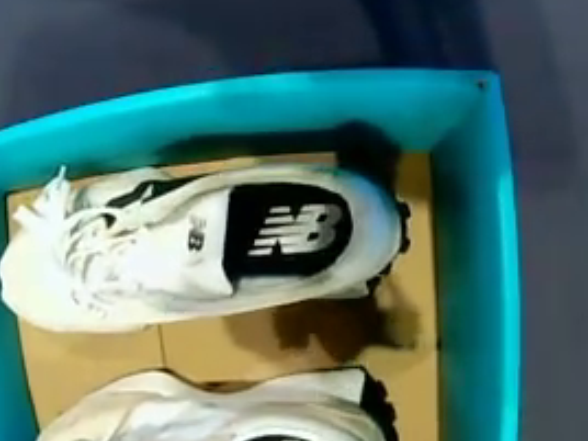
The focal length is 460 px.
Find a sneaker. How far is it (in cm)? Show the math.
Pixel: (123, 253)
Opposite edges: (199, 176), (204, 314)
Span in pixels = √((204 - 199)² + (314 - 176)²) = 138 px
Actual span ≈ 7.3 cm
Distance = focal length · actual span / span in pixels = 460 · 7.3 / 138 = 24.3 cm
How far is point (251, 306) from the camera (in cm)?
23.6
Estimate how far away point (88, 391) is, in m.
0.335
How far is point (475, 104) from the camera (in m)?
0.205
